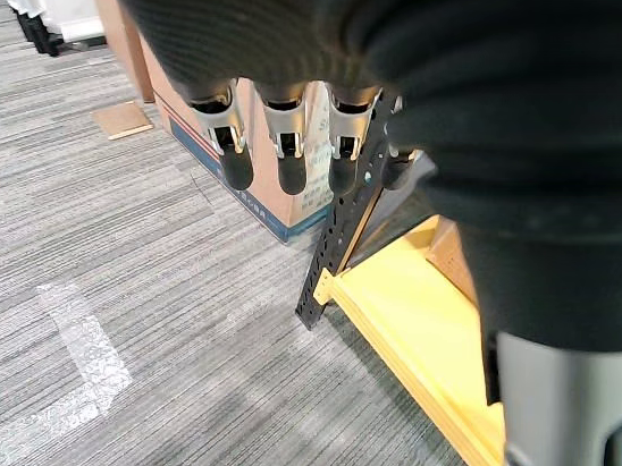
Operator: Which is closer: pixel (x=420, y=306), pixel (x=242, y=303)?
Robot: pixel (x=420, y=306)
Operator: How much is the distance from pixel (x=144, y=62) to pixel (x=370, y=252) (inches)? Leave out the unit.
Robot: 27.9
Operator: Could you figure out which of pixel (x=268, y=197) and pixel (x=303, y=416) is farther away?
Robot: pixel (x=268, y=197)
